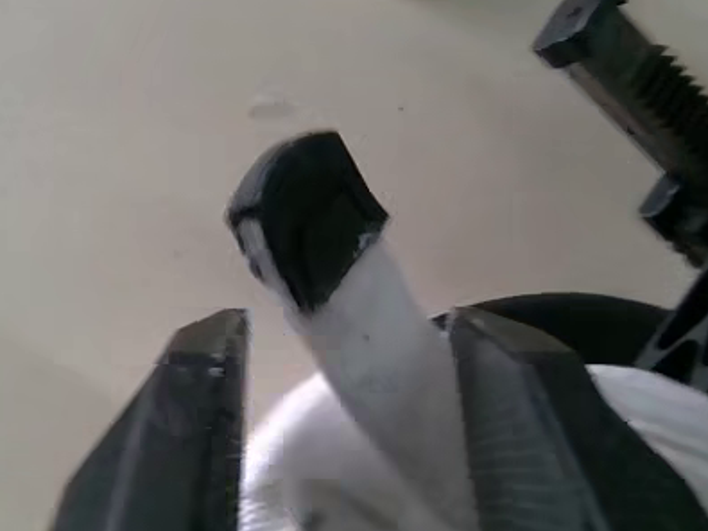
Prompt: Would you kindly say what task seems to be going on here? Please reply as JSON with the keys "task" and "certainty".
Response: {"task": "gripping or handling a long white item with a black end", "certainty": "low"}

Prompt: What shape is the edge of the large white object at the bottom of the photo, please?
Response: Rounded, like a curve.

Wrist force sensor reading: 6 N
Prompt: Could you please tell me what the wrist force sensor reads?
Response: It reads 6 N.

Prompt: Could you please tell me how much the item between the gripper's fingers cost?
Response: I'm sorry, but I can't tell its price from a photo.

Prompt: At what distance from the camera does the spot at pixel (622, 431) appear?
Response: 2.7 in.

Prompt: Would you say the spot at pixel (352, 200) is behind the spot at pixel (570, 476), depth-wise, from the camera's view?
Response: Yes.

